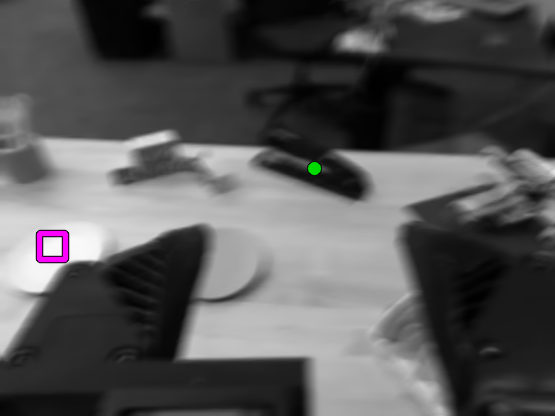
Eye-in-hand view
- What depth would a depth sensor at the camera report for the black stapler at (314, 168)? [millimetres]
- about 615 millimeters
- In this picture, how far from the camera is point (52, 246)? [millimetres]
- about 548 millimeters
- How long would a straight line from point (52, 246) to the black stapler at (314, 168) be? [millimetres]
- about 358 millimeters
